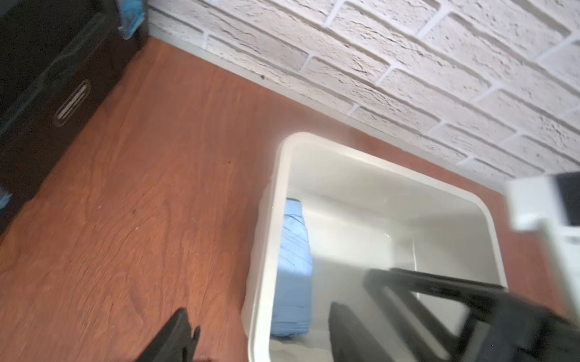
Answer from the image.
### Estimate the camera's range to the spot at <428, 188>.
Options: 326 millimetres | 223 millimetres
326 millimetres

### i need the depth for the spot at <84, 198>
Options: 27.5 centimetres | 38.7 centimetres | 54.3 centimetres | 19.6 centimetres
27.5 centimetres

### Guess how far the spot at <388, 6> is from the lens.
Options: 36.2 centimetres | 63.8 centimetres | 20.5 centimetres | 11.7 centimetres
36.2 centimetres

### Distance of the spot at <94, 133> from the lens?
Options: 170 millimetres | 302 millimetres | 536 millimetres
302 millimetres

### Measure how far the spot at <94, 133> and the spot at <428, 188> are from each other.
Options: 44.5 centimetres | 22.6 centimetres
44.5 centimetres

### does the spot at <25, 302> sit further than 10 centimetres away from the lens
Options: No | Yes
Yes

